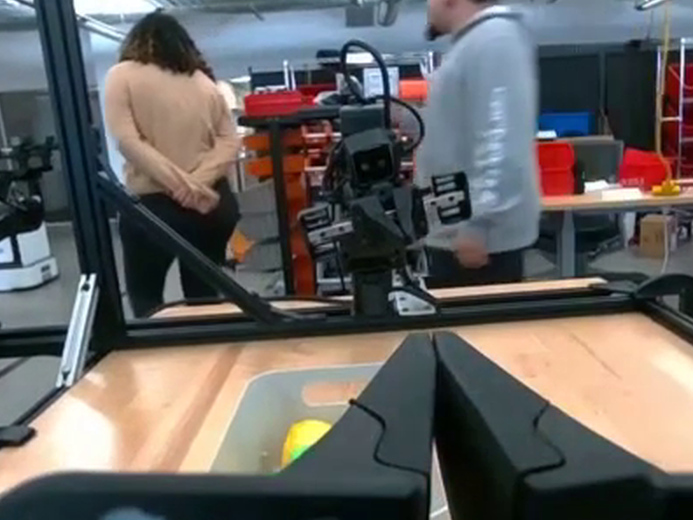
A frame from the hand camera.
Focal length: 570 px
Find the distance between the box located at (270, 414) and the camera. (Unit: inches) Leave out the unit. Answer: 16.9
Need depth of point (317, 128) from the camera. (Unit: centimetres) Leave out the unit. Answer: 247.8
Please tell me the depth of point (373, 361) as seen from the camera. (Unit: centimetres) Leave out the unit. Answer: 66.1
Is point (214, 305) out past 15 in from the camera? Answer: yes
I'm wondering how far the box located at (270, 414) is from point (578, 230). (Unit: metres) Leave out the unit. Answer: 2.463
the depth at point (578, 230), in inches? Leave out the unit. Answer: 102.3
